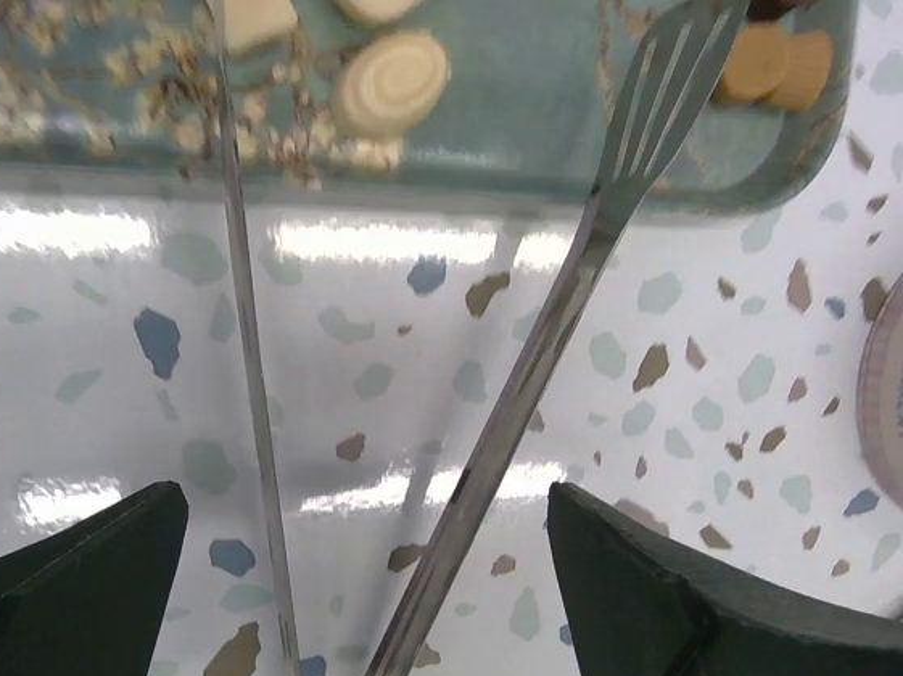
tool tip to the teal floral tray at (31, 81) along axis (meters) = 0.10
side shift to align with the teal floral tray at (31, 81) (meters) = left: 0.09
